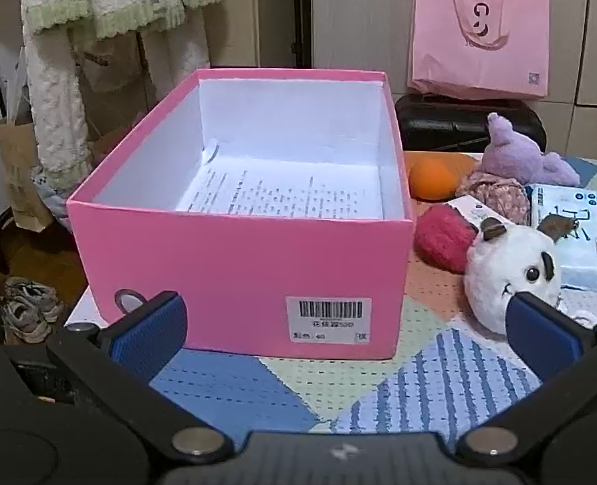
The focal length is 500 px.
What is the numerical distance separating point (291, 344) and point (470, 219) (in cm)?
19.9

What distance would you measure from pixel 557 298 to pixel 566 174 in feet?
0.595

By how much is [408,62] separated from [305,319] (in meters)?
0.986

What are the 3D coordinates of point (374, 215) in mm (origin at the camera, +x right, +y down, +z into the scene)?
(69, -24, 457)

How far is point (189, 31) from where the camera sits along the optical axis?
3.962ft

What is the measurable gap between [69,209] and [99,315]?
0.108m

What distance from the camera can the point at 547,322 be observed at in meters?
0.109

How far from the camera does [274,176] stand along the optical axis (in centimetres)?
52.3

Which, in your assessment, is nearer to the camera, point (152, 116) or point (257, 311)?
point (257, 311)

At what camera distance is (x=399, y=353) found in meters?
0.321

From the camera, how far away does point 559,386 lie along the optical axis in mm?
71

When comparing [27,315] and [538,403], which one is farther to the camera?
[27,315]

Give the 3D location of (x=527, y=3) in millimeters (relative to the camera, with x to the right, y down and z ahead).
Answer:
(504, -520, 929)

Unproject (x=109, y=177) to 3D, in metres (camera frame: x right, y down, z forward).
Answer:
(-0.131, -0.042, 0.327)

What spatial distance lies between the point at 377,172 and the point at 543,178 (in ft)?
0.571

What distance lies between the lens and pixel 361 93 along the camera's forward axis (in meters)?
0.490

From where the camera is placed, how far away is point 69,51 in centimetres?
87.2

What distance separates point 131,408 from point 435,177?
42.8 cm

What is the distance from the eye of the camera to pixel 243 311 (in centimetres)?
29.9

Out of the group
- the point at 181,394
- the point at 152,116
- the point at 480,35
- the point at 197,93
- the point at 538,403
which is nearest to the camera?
the point at 538,403

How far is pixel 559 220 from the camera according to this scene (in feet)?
1.245

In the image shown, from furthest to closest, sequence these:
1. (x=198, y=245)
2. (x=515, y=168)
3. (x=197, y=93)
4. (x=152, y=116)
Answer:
(x=197, y=93) → (x=515, y=168) → (x=152, y=116) → (x=198, y=245)

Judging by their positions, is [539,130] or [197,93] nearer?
[197,93]
